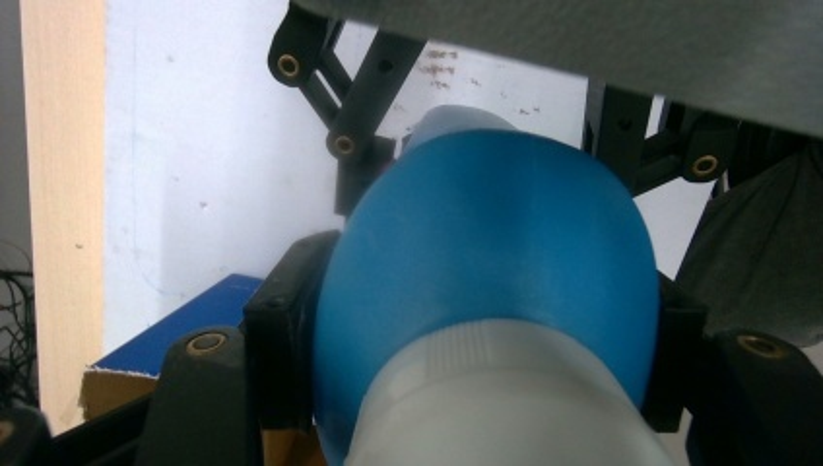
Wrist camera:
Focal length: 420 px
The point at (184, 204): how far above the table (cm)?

It's 0.0 centimetres up.

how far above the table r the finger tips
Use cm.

I'd estimate 24.3 centimetres.

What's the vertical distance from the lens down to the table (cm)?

It's 35.1 centimetres up.

